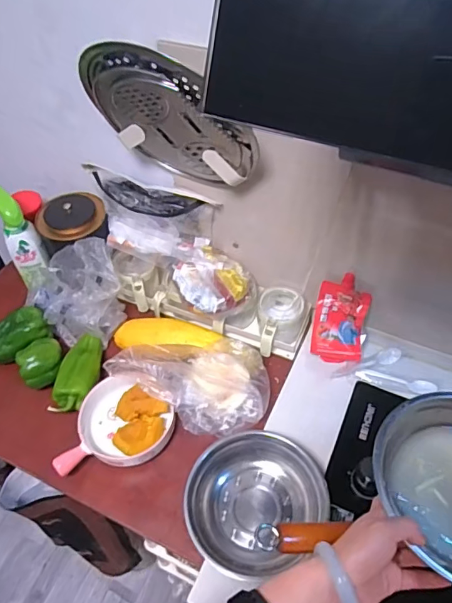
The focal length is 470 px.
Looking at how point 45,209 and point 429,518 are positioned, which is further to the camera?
point 45,209

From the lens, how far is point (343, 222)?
712 mm

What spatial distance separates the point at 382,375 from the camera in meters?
0.821

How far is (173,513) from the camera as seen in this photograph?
70.6 cm

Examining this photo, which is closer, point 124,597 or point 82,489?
point 82,489

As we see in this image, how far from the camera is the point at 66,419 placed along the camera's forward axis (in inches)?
30.91

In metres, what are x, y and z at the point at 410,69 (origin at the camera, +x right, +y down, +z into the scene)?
(0.416, -0.520, 1.062)

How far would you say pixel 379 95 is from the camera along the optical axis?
41.48 inches

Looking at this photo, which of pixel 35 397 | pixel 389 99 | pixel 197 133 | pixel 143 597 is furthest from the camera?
pixel 143 597

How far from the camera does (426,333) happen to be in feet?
2.814

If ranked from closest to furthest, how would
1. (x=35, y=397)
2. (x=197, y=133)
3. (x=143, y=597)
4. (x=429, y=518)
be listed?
(x=429, y=518) < (x=197, y=133) < (x=35, y=397) < (x=143, y=597)

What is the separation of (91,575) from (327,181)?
3.976 feet

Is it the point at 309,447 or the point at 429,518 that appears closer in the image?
the point at 429,518

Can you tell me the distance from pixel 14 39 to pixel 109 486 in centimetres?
70.8

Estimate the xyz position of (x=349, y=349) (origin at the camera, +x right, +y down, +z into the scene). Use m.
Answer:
(0.216, 0.084, 0.830)

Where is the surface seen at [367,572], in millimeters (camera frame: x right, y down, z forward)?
(122, 234, 408)

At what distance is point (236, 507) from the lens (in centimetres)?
70.0

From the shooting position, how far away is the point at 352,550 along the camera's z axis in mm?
414

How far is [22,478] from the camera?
0.813 m

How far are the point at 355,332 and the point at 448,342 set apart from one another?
0.179m

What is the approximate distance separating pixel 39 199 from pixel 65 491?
548 mm

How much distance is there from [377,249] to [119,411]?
481 millimetres

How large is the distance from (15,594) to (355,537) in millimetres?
1205
